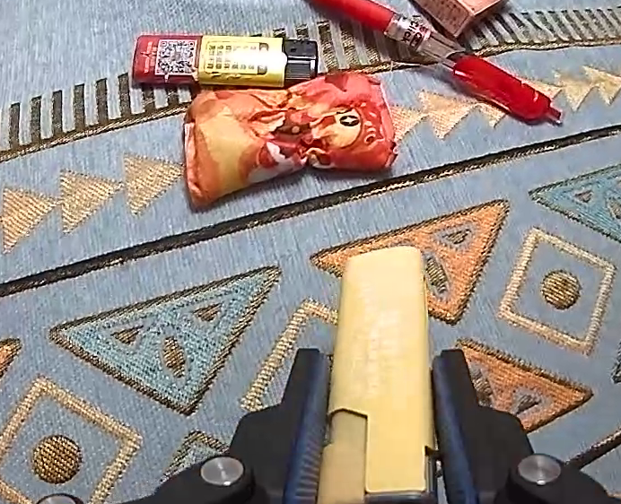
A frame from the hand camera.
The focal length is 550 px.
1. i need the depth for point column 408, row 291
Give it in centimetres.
13.4 centimetres from the camera.
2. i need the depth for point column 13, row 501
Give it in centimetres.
15.5 centimetres from the camera.
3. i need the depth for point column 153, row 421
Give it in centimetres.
17.3 centimetres from the camera.
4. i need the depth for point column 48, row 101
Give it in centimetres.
21.9 centimetres from the camera.
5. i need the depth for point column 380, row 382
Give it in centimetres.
11.7 centimetres from the camera.
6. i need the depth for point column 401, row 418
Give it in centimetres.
10.9 centimetres from the camera.
